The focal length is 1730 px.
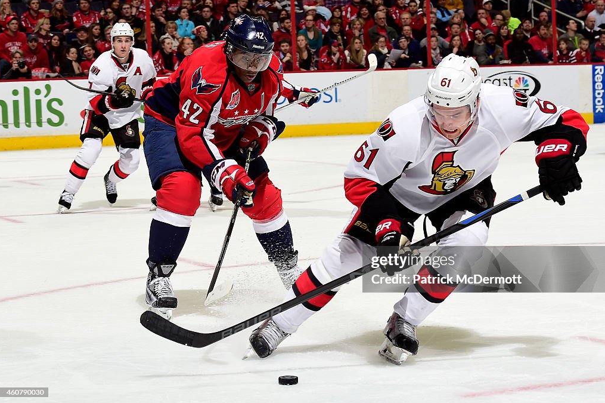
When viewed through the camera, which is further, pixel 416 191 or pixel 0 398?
pixel 416 191

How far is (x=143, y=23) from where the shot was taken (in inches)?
761

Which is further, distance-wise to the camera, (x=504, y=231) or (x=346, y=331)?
(x=504, y=231)

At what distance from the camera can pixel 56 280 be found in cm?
716

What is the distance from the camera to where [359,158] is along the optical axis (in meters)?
4.86

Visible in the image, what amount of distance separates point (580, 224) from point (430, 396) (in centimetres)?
466

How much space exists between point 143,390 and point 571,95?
1719cm

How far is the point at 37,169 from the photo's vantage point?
51.2 feet

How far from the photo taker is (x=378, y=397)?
420cm

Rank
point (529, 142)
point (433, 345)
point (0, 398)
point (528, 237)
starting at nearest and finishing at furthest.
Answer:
1. point (0, 398)
2. point (433, 345)
3. point (528, 237)
4. point (529, 142)

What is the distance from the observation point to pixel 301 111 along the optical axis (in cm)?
2033

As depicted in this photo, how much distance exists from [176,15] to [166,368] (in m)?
15.4

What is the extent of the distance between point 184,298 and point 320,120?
1391 centimetres

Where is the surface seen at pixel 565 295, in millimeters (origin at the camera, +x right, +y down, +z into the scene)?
(926, 331, 6097)

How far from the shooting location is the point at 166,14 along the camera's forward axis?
1977cm

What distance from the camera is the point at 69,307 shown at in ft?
20.7

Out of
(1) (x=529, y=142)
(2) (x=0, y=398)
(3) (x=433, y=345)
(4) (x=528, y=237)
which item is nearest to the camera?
(2) (x=0, y=398)

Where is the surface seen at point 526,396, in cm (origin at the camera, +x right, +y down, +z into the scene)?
(54, 47, 416)

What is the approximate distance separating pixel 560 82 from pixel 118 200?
1009 centimetres

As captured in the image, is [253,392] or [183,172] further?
[183,172]

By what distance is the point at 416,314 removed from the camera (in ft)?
16.0

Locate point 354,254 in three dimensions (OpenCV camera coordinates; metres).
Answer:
(0.15, 0.15, 4.99)

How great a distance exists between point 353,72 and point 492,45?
78.1 inches
